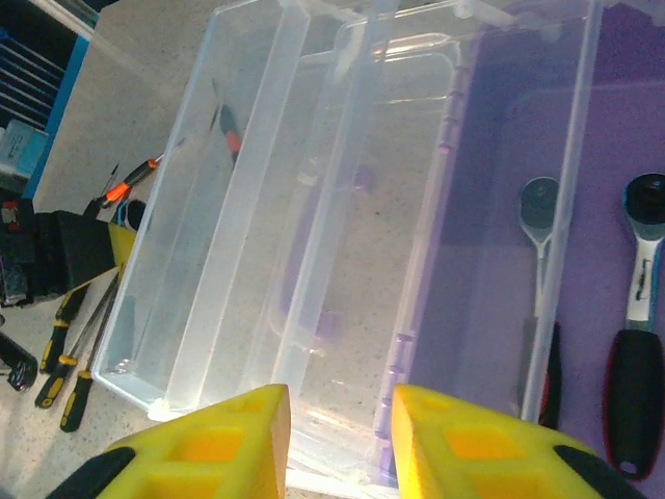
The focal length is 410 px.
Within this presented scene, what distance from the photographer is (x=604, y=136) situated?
0.239m

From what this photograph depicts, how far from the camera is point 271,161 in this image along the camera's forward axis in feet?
0.722

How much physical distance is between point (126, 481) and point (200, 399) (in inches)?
6.13

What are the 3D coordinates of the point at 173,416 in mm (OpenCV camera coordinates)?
(-74, 75, 186)

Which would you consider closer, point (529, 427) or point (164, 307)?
point (529, 427)

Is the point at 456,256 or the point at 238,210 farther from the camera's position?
the point at 456,256

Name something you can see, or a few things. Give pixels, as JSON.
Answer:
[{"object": "clear lid", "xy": [313, 208]}]

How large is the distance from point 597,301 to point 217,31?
271mm

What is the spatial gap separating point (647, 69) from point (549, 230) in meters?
0.106

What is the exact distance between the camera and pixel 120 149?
0.527 m

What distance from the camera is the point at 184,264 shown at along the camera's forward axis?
0.240 metres

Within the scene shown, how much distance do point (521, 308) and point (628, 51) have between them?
0.153 metres

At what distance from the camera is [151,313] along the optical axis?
229 millimetres

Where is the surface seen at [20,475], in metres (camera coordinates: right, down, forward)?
(-0.343, 0.243, 0.441)

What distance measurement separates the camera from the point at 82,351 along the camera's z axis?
446 millimetres

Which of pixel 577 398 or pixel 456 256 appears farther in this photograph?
pixel 456 256

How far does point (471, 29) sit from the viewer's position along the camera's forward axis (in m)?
0.213

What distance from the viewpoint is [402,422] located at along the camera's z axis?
0.258 feet
